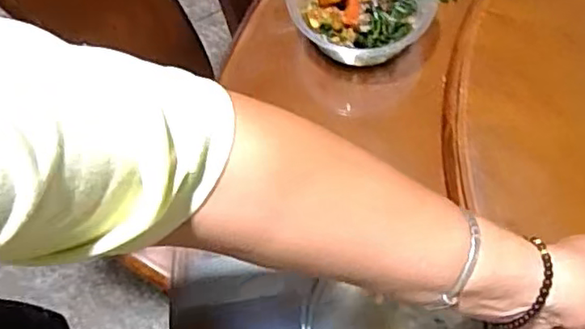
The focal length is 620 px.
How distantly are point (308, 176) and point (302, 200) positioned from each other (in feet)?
0.039

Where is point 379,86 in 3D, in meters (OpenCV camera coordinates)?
(0.093, -0.082, 0.634)

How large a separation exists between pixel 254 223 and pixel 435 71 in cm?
38.2

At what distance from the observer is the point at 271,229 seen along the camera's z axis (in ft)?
0.987

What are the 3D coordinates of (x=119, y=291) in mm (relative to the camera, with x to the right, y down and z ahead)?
(-330, 245, 1343)

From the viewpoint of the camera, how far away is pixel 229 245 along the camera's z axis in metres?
0.306

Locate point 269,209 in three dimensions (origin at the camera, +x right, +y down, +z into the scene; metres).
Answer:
(-0.008, 0.020, 0.296)

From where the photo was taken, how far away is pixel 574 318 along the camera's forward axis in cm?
35.1

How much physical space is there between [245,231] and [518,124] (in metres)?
0.353

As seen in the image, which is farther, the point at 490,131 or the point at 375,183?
the point at 490,131

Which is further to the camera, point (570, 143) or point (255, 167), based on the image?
point (570, 143)

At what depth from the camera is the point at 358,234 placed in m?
0.311

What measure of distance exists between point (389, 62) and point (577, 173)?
0.216m

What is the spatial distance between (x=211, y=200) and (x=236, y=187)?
0.039 ft

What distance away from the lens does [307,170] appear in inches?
11.63

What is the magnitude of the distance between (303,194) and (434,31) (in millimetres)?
424

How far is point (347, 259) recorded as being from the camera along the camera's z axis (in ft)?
1.041

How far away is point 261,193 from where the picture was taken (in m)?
0.292

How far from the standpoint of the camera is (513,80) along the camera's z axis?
1.881ft

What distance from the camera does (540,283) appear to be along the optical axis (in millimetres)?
338
